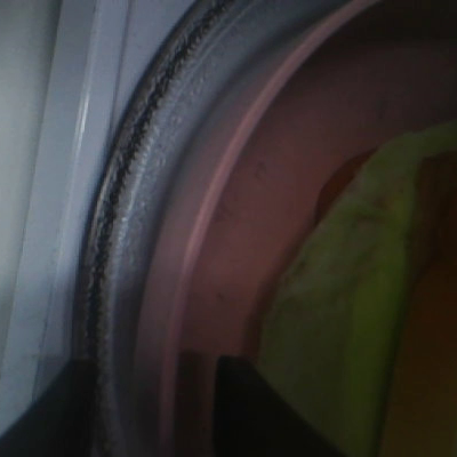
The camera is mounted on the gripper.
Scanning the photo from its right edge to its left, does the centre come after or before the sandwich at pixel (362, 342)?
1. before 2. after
2
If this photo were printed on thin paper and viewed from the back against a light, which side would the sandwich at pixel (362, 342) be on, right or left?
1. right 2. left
2
